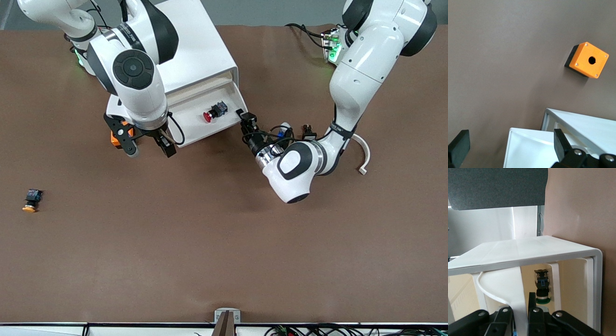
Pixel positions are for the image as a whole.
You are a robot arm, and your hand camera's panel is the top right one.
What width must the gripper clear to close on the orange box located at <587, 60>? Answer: 8.5 cm
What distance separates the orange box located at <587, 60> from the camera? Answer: 37.7 cm
